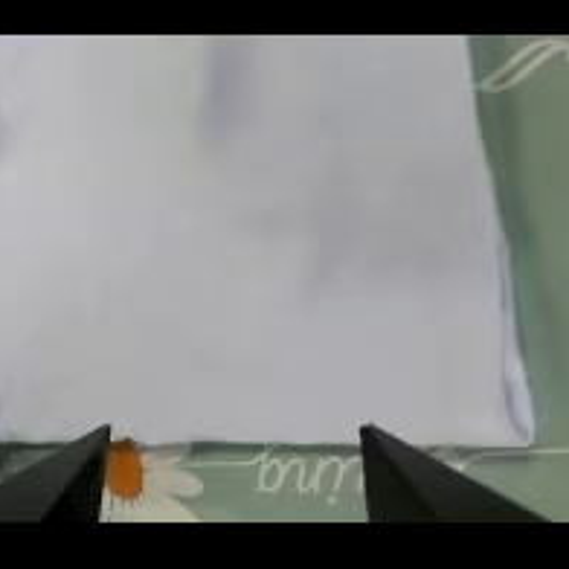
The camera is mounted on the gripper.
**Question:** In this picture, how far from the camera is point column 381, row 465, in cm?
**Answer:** approximately 17.6 cm

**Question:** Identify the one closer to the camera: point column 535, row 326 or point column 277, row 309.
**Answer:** point column 535, row 326

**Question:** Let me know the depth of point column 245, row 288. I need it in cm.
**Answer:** approximately 28.5 cm

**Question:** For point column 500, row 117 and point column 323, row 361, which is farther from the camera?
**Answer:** point column 323, row 361

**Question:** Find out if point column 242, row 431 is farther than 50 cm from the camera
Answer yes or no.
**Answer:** no

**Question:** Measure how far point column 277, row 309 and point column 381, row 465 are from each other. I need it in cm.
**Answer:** approximately 11.1 cm

